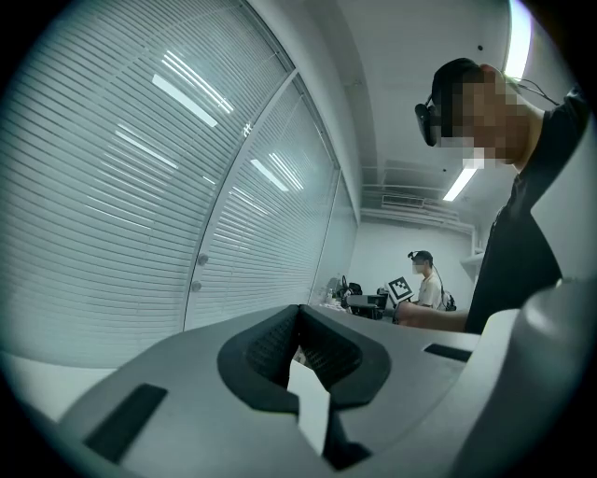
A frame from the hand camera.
(1) The surface at <402, 148> is how far from the camera?
Solution: 209 cm
(2) The surface at <311, 172> is how far from the camera?
Solution: 111 cm
(3) The surface at <246, 293> is how far from the camera?
Solution: 69 cm
(4) The surface at <355, 190> is how far from the camera?
Solution: 265 cm
